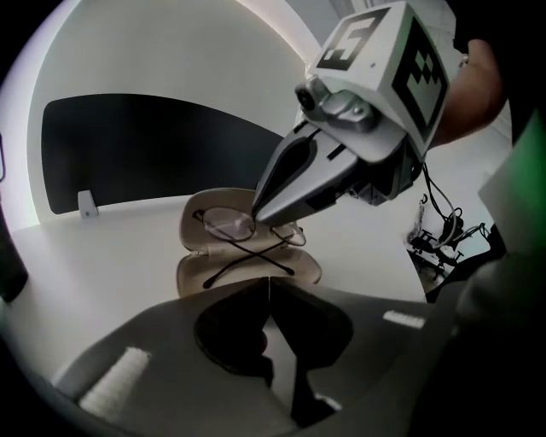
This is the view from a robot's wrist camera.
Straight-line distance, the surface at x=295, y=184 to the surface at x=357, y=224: 49.1 centimetres.
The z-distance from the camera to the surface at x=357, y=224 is 45.1 centimetres.
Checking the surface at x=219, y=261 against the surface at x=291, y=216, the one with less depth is the surface at x=291, y=216.
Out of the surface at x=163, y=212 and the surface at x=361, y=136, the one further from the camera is the surface at x=163, y=212.
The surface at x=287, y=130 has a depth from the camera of 77.3 centimetres.
